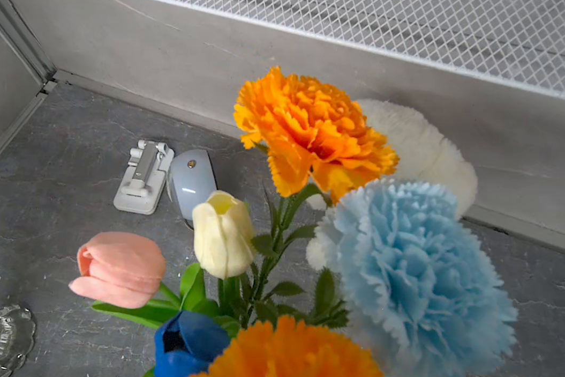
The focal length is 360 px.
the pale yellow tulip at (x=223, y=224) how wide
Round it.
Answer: Approximately 3 centimetres.
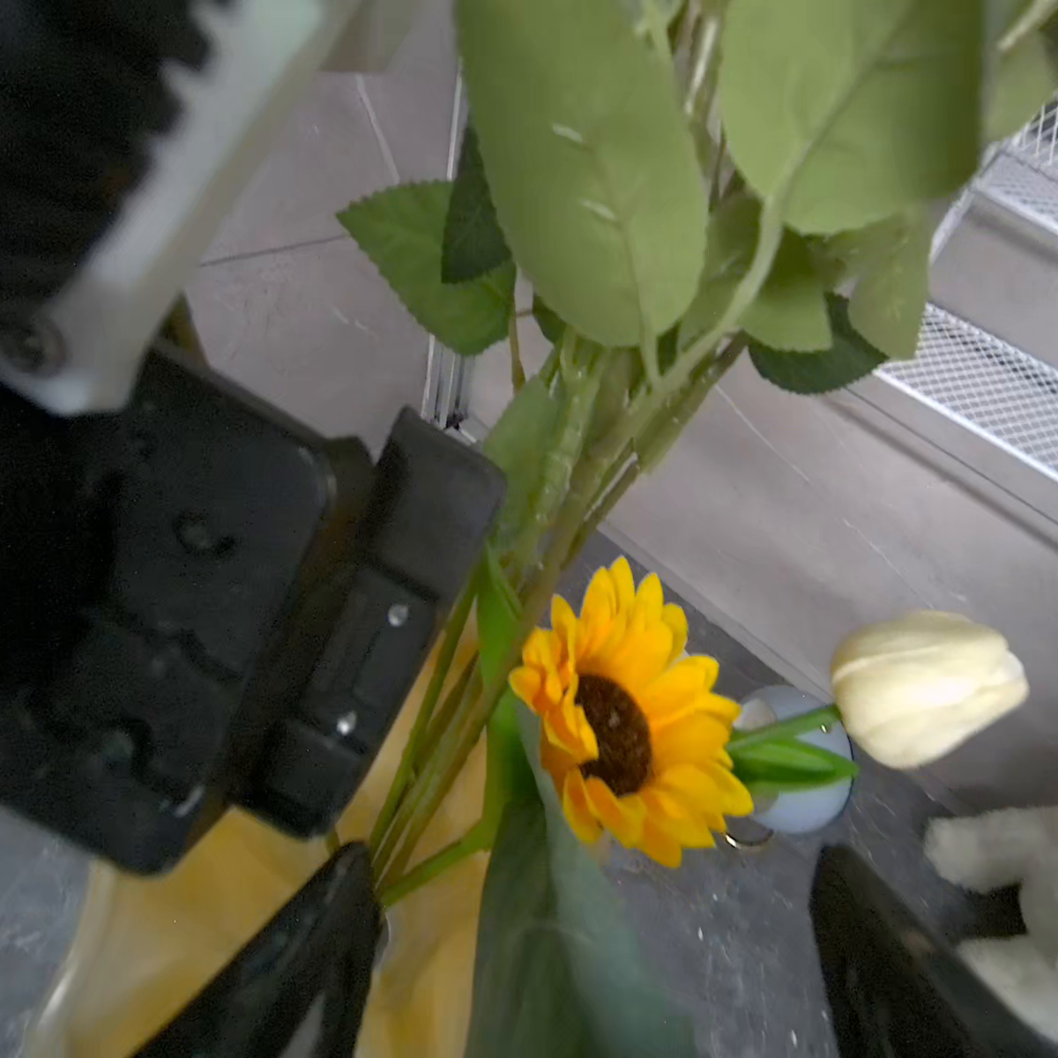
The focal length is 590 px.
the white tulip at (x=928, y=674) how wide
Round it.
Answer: Approximately 5 centimetres.
